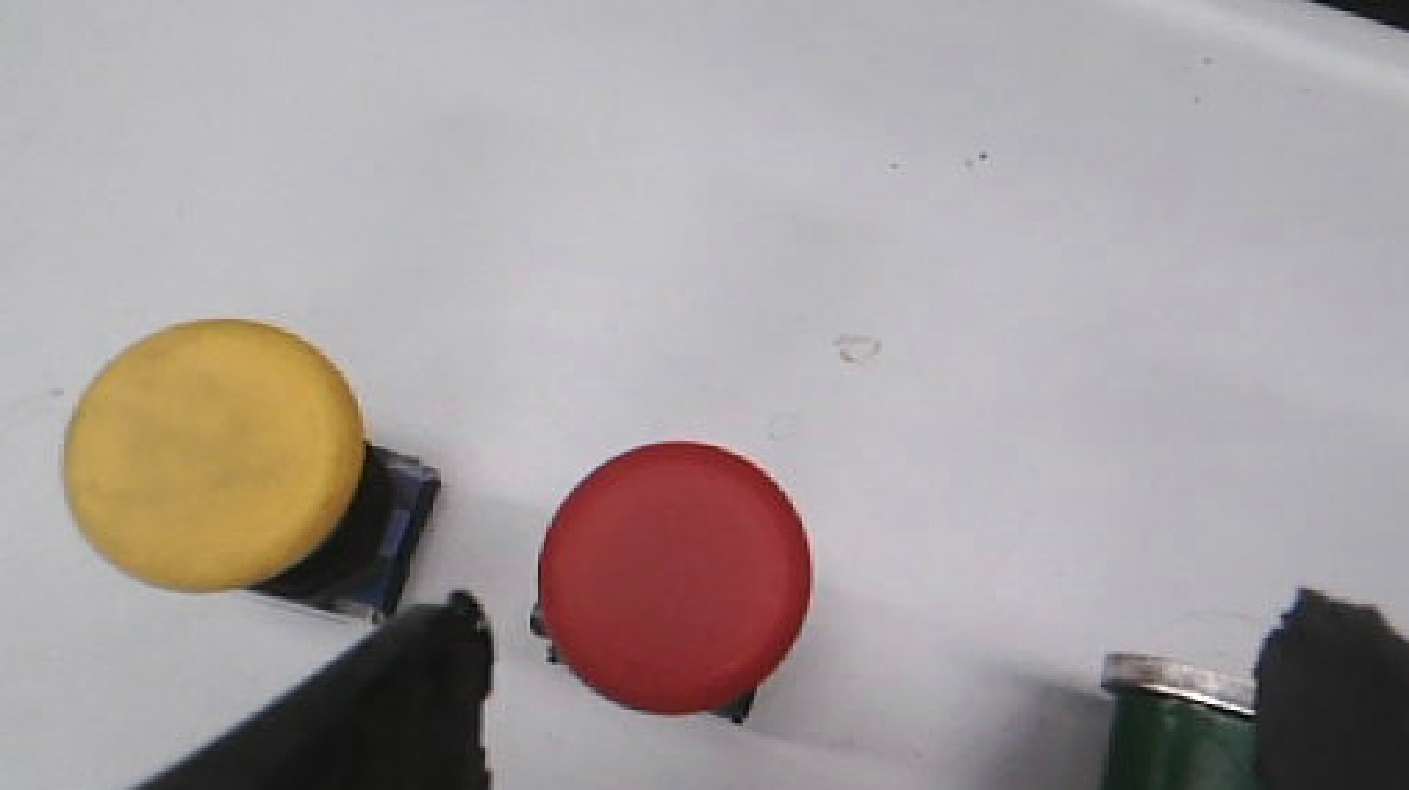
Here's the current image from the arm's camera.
To narrow the gap between the red button at pixel (678, 553) and the yellow button at pixel (214, 444) by nudging only the yellow button at pixel (214, 444), which side of the yellow button at pixel (214, 444) do you touch, right or left, in the camera's view?
Left

If someone meant to list the yellow button at pixel (214, 444) and the red button at pixel (678, 553) from left to right but mistakenly went right to left, which would they name first, the yellow button at pixel (214, 444) or the red button at pixel (678, 553)?
The red button

